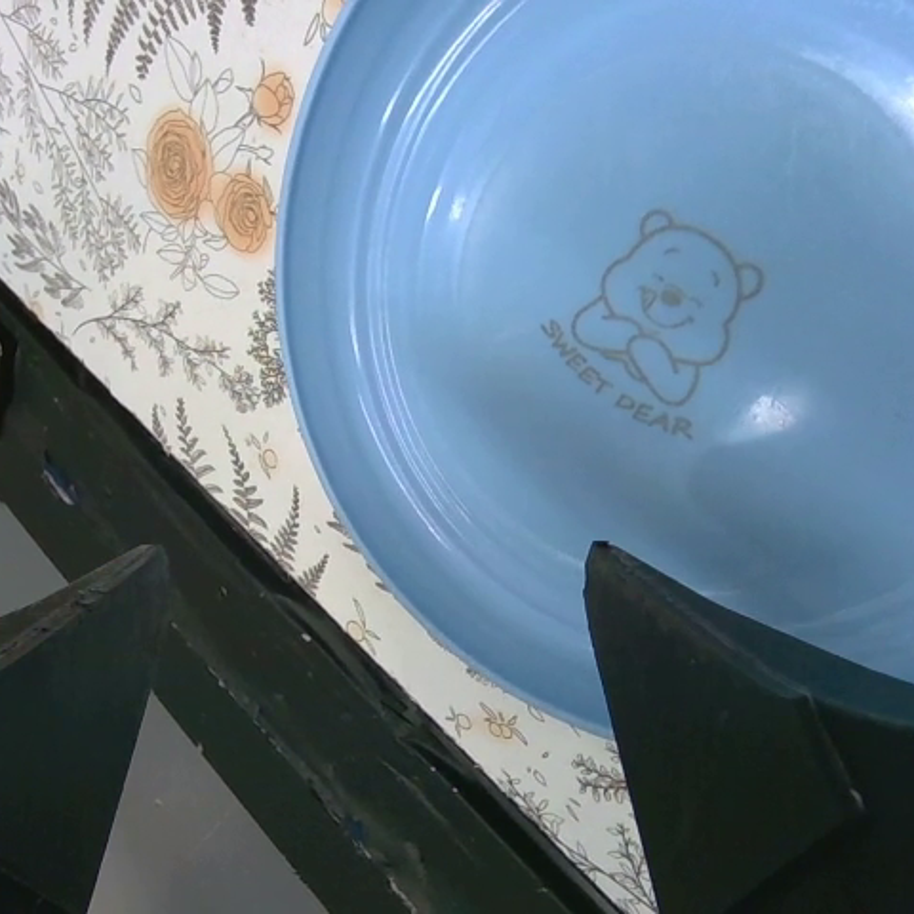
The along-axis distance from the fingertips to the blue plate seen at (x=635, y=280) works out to 5.9 cm.
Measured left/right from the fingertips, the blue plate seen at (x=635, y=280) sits 5.8 cm to the right.
